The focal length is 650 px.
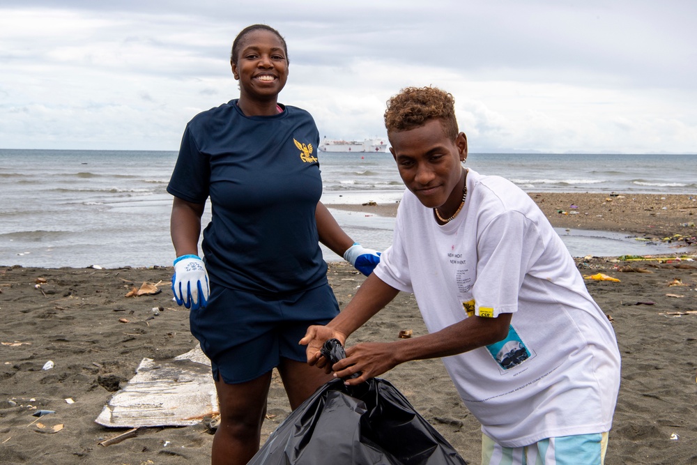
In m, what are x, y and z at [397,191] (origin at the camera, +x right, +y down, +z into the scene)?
(1.78, -1.49, 23.61)

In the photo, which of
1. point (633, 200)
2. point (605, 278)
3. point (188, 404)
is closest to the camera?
point (188, 404)

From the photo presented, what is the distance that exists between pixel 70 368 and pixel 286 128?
2883 mm

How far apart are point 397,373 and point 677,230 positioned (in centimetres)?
984

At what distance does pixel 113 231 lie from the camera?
1227 cm

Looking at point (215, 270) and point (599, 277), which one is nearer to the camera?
point (215, 270)

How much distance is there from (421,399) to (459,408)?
0.84 feet

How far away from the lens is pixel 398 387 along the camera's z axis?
164 inches

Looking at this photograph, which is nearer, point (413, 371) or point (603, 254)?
point (413, 371)

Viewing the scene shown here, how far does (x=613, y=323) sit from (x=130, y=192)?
19.0 metres

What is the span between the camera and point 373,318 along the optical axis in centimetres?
562

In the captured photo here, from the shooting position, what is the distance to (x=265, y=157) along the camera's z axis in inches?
88.2

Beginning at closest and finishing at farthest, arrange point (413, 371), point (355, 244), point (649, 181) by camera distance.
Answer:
point (355, 244)
point (413, 371)
point (649, 181)

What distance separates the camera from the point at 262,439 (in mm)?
3475

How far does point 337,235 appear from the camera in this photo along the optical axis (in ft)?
8.72

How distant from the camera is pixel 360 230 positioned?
39.9 ft

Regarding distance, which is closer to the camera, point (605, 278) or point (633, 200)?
point (605, 278)

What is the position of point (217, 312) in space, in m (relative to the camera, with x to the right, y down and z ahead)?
(-0.45, 0.28, 2.26)

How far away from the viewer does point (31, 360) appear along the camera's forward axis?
449 centimetres

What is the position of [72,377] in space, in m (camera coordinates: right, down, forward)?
(-1.78, 0.93, 4.21)

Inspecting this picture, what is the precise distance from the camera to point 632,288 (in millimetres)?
6766

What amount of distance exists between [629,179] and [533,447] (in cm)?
3404

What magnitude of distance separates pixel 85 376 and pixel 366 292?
9.51 ft
